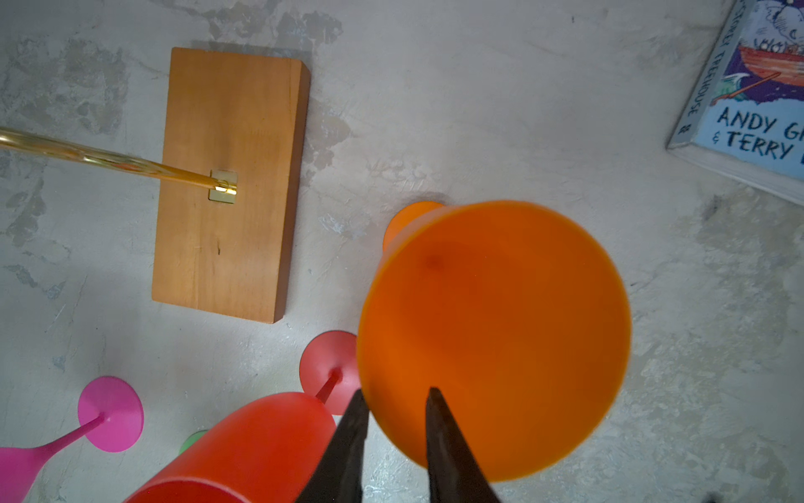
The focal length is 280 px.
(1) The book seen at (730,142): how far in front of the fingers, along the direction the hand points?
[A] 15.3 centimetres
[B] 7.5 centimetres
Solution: A
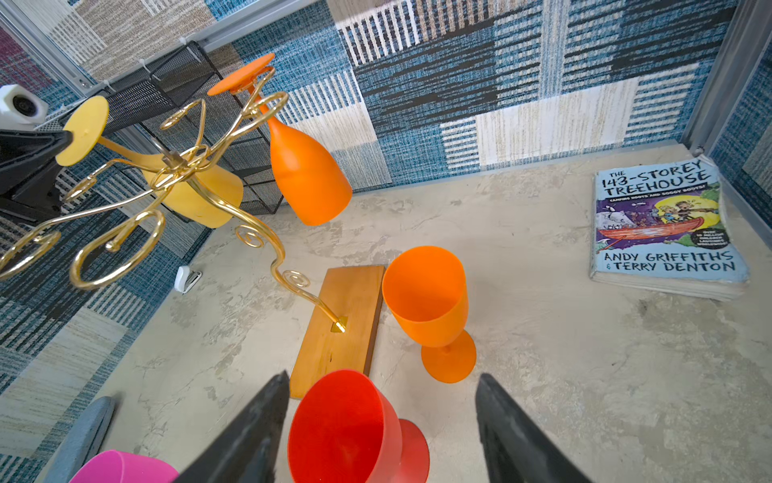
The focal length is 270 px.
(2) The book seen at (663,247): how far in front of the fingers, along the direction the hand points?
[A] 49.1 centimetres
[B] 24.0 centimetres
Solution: B
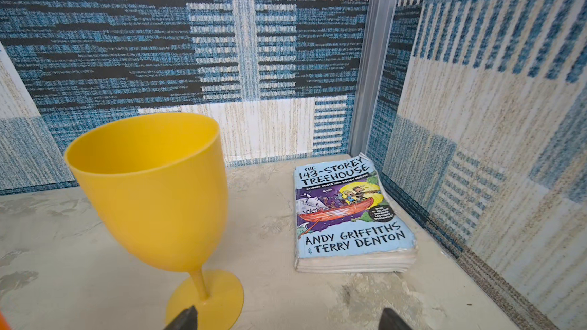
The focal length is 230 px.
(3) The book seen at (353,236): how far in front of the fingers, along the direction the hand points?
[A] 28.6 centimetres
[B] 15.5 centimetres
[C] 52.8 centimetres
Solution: B
